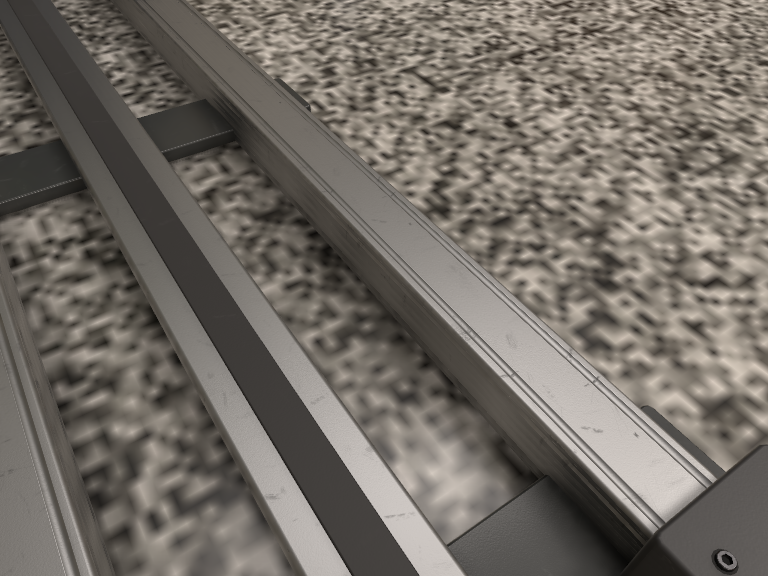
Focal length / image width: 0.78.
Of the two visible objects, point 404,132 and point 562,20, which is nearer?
point 404,132

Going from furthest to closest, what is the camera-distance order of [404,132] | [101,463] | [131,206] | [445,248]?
[404,132] → [131,206] → [445,248] → [101,463]

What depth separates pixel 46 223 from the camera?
418 mm

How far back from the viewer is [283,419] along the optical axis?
0.918ft

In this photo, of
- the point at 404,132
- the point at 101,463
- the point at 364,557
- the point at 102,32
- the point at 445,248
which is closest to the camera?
the point at 364,557

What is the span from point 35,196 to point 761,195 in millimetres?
529

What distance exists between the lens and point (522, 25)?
25.83 inches

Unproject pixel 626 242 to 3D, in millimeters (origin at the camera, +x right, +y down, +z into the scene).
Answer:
(166, -31, 411)

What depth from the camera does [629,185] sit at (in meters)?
0.46

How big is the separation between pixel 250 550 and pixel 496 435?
0.13 m

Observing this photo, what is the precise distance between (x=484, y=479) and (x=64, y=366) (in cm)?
23.5

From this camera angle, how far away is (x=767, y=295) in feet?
1.24

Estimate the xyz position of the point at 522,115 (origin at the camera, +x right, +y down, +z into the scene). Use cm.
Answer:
(12.1, -15.0, 52.5)

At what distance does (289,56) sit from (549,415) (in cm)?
46.7

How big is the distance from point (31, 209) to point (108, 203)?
80 millimetres

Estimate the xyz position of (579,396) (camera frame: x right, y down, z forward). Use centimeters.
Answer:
(9.0, 5.0, 27.7)

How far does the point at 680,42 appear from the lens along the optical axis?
0.63 m

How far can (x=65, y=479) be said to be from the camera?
9.74 inches

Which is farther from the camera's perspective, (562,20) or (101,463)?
(562,20)

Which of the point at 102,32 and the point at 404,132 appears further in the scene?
the point at 102,32

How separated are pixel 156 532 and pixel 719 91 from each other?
58.3 cm

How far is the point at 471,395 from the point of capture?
1.039 ft

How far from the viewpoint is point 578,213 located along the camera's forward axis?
43.2 cm
